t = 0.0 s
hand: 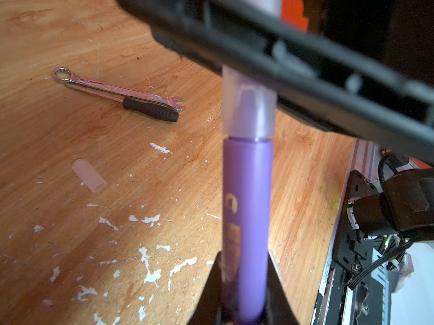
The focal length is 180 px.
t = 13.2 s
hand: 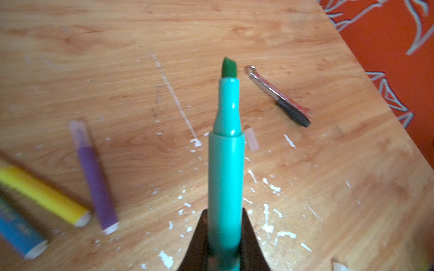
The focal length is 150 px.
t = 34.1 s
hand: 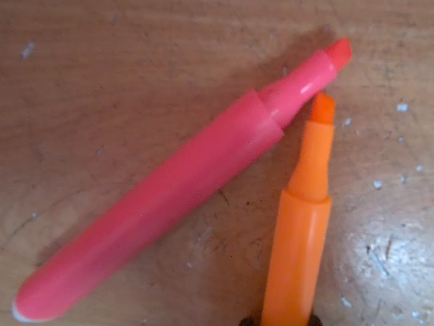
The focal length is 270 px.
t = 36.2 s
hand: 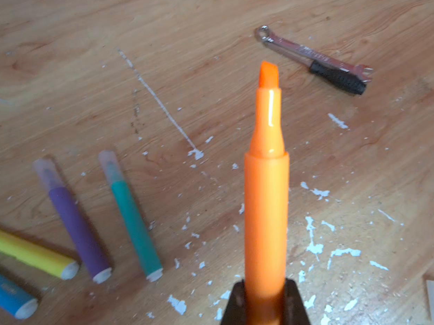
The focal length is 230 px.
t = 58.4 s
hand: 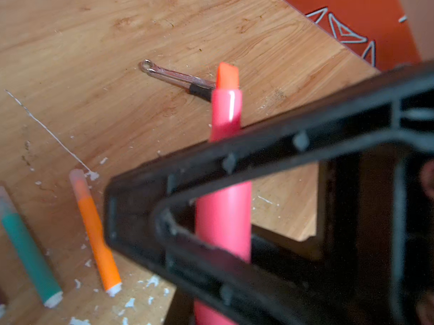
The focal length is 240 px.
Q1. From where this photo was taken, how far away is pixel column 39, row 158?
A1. ~29.2 centimeters

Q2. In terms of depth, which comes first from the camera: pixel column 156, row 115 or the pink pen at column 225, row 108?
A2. The pink pen at column 225, row 108

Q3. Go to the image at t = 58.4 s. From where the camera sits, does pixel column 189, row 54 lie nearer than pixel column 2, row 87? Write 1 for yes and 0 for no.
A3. 0

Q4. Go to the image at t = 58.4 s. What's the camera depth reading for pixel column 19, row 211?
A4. ~26.7 centimeters

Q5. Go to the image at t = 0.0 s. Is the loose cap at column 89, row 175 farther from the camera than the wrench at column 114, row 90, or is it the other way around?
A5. The wrench

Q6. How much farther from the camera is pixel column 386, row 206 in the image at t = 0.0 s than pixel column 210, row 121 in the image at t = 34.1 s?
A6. 17.0 centimeters

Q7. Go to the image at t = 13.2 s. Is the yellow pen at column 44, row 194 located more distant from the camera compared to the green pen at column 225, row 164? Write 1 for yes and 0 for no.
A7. 1

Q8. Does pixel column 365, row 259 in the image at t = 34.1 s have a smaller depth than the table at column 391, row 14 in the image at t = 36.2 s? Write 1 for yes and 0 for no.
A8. 1

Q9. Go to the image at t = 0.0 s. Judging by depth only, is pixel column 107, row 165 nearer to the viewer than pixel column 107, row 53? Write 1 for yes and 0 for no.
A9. 1

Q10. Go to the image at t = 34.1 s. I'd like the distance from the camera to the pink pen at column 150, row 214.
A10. ~8.3 centimeters

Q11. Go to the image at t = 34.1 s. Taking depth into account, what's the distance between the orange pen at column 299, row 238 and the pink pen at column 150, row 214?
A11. ~4.3 centimeters

